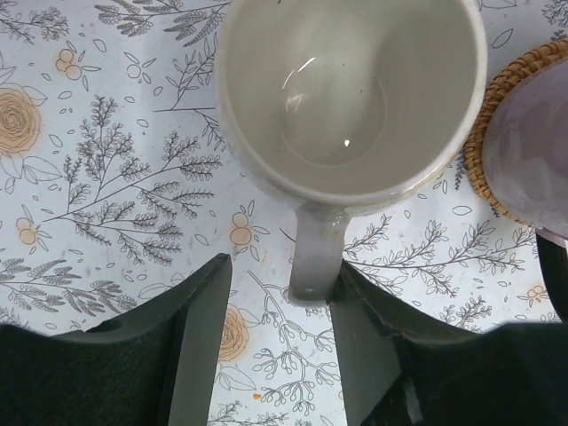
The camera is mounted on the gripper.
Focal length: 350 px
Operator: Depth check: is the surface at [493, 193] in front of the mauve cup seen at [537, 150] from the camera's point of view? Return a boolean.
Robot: false
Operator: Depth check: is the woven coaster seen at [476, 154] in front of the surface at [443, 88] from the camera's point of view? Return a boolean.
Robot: false
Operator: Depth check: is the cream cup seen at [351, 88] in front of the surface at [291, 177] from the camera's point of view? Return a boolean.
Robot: false
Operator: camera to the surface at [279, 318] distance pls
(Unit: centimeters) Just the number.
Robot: 21.2
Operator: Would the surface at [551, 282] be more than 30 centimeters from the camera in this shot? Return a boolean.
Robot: false
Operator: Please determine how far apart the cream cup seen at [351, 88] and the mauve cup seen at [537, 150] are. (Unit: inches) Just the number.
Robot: 3.0
